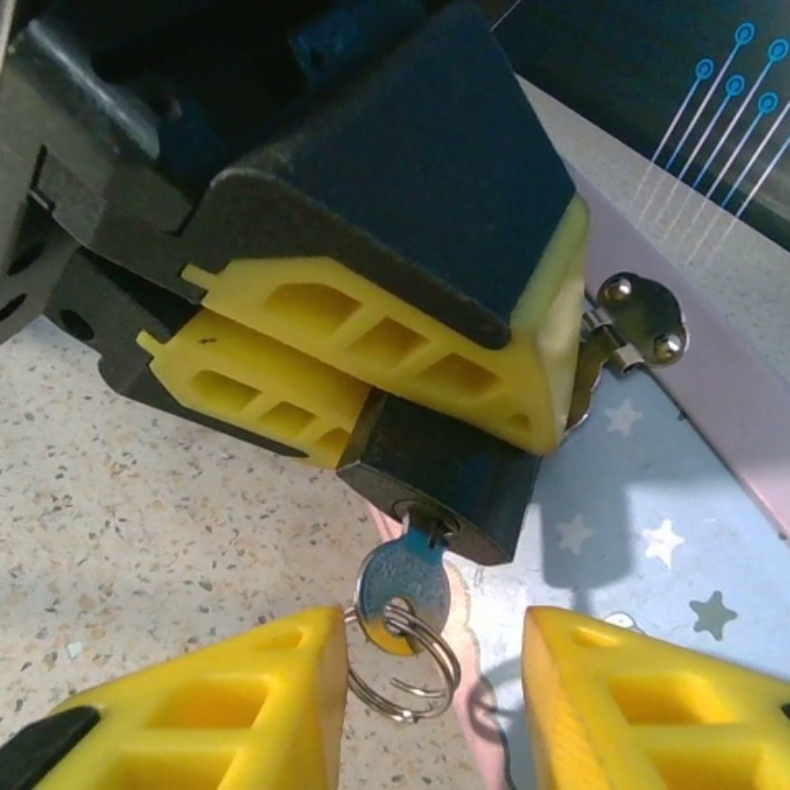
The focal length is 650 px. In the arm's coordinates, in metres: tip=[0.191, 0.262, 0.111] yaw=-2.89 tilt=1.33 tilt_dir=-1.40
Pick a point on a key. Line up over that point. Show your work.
Key: pixel (399, 580)
Where the gripper would land: (426, 655)
Error right in the image: about -0.005 m
Error up in the image: about 0.009 m
Image right, in the arm's axes = (cos(yaw), sin(yaw)) = (cos(-2.89), sin(-2.89)) = (-0.969, -0.249)
Image up, in the arm's axes = (-sin(yaw), cos(yaw)) = (0.249, -0.969)
Move = error right * image right + error up * image up = -0.005 * (-0.969, -0.249) + 0.009 * (0.249, -0.969) = (0.007, -0.007) m
New position = tip + move = (0.191, 0.262) + (0.007, -0.007) = (0.198, 0.255) m
Distance to move = sqrt(0.007^2 + (-0.007)^2) = 0.010 m
Lined up to begin with (within 0.02 m)? 0.010 < 0.02, so yes
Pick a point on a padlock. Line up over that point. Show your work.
Padlock: pixel (448, 478)
Where the gripper would land: (426, 655)
Error right in the image: about -0.002 m
Error up in the image: about 0.017 m
Image right, in the arm's axes = (cos(yaw), sin(yaw)) = (cos(-2.89), sin(-2.89)) = (-0.969, -0.249)
Image up, in the arm's axes = (-sin(yaw), cos(yaw)) = (0.249, -0.969)
Move = error right * image right + error up * image up = -0.002 * (-0.969, -0.249) + 0.017 * (0.249, -0.969) = (0.006, -0.016) m
New position = tip + move = (0.191, 0.262) + (0.006, -0.016) = (0.197, 0.246) m
Distance to move = sqrt(0.006^2 + (-0.016)^2) = 0.017 m
Lined up to begin with (within 0.02 m)? 0.017 < 0.02, so yes
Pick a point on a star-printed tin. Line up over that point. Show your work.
Star-printed tin: pixel (687, 543)
Where the gripper would land: (426, 655)
Error right in the image: about 0.042 m
Error up in the image: about 0.017 m
Image right, in the arm's axes = (cos(yaw), sin(yaw)) = (cos(-2.89), sin(-2.89)) = (-0.969, -0.249)
Image up, in the arm's axes = (-sin(yaw), cos(yaw)) = (0.249, -0.969)
Move = error right * image right + error up * image up = 0.042 * (-0.969, -0.249) + 0.017 * (0.249, -0.969) = (-0.036, -0.027) m
New position = tip + move = (0.191, 0.262) + (-0.036, -0.027) = (0.155, 0.235) m
Distance to move = sqrt((-0.036)^2 + (-0.027)^2) = 0.045 m
Lined up to begin with (within 0.02 m)? 0.045 >= 0.02, so no
